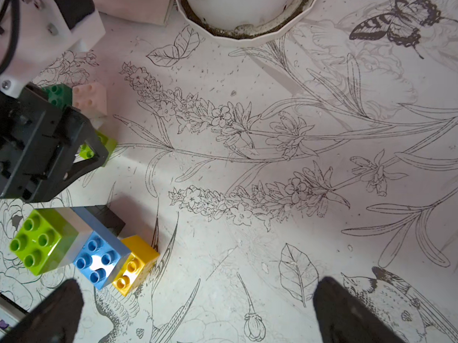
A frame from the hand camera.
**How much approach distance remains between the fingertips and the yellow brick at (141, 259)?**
9.8 centimetres

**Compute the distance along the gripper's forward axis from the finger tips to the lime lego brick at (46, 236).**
6.9 centimetres

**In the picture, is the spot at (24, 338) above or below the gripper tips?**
below

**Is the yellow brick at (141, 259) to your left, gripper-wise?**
yes

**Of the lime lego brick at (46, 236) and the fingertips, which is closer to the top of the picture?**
the lime lego brick at (46, 236)

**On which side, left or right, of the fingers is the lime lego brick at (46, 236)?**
left

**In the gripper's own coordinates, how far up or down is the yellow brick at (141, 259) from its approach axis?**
9.4 centimetres down

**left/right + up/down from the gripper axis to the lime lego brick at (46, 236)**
10.5 centimetres left, 4.1 centimetres down

